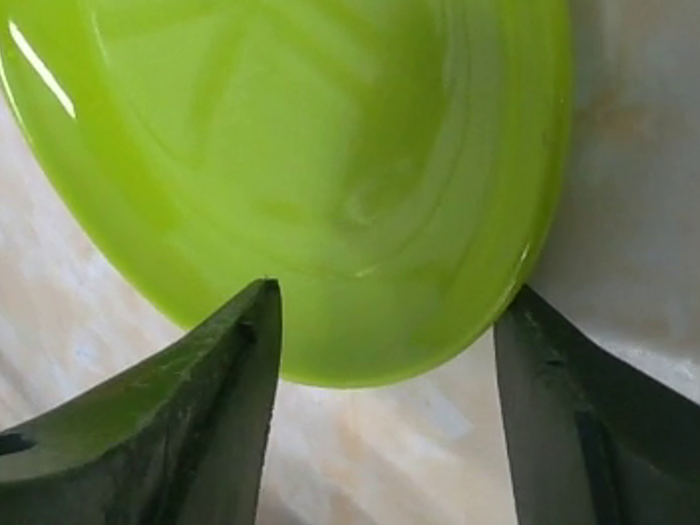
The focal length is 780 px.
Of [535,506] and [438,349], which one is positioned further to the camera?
[438,349]

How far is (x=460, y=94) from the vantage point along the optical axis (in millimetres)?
133

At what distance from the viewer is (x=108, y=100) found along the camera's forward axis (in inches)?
7.61

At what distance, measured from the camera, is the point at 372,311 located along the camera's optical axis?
0.169m

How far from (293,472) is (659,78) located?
15.9 cm

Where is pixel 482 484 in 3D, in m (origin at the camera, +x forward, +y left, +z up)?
(0.182, -0.031, -0.051)

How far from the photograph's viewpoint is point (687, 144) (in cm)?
11.5

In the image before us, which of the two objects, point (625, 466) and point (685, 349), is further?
point (685, 349)

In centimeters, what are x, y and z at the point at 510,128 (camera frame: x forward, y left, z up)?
(12.9, -2.7, 2.3)

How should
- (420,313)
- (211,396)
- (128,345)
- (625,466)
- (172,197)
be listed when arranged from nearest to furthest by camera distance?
(625,466)
(211,396)
(420,313)
(172,197)
(128,345)

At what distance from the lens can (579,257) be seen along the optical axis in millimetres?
136

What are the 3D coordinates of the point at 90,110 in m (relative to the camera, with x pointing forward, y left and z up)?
(0.198, 0.065, 0.038)

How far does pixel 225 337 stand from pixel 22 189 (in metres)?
0.167

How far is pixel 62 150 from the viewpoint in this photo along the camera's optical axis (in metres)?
0.206

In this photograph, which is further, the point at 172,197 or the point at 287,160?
the point at 172,197

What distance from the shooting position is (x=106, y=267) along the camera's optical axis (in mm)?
244

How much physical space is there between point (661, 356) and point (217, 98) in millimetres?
105

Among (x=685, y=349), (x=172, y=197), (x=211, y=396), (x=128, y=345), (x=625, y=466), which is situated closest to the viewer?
(x=625, y=466)

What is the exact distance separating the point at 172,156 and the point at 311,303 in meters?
0.049

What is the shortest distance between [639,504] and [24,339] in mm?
282

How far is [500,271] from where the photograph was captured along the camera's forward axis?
5.58 inches

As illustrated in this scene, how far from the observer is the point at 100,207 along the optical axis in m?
0.205

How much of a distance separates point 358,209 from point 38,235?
14.5 cm
